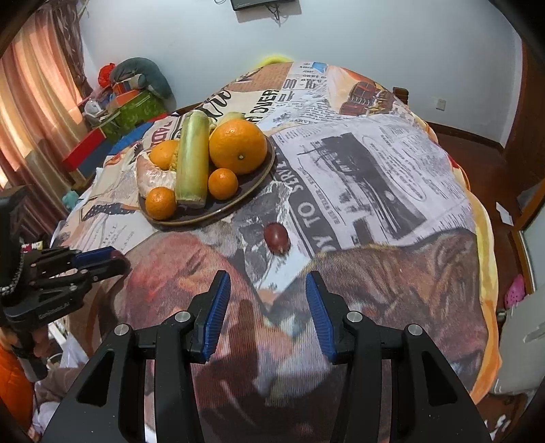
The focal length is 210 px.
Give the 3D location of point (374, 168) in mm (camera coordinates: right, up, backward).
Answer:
(135, 72, -231)

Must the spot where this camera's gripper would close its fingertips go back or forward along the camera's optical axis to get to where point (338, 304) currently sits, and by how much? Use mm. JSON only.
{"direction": "back", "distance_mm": 41}

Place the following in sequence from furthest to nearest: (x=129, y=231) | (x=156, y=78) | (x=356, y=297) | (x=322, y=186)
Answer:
(x=156, y=78), (x=129, y=231), (x=322, y=186), (x=356, y=297)

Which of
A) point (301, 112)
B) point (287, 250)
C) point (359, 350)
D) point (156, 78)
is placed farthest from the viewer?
point (156, 78)

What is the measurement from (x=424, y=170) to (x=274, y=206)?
0.215 m

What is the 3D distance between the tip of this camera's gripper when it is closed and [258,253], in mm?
50

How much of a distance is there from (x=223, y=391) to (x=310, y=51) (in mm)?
1569

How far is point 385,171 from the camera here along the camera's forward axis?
0.229 meters

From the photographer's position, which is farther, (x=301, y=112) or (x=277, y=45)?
(x=277, y=45)

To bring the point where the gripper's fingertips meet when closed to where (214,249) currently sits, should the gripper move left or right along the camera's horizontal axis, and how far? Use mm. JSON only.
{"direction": "left", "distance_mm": 48}

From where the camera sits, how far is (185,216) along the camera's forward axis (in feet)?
0.725

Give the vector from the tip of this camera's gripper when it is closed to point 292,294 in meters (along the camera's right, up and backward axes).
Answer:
(0.017, -0.012, -0.016)

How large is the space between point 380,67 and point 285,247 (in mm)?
1532

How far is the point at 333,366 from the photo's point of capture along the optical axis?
0.354 feet

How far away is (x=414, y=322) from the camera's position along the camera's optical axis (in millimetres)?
123

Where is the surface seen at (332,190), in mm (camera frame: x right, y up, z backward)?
(67, 36, -203)

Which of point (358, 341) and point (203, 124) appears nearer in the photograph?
point (358, 341)

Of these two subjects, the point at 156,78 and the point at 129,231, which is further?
the point at 156,78

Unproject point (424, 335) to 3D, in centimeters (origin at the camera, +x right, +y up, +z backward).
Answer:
(6.3, -4.3, -5.7)

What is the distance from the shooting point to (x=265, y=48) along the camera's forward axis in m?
1.033

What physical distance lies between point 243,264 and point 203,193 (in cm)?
8.9

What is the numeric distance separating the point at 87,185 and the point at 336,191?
1184mm

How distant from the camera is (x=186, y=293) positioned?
0.523ft

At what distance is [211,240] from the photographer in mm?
195

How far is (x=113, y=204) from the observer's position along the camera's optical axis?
0.268m

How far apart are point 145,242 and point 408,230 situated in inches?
11.11

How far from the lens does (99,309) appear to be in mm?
157
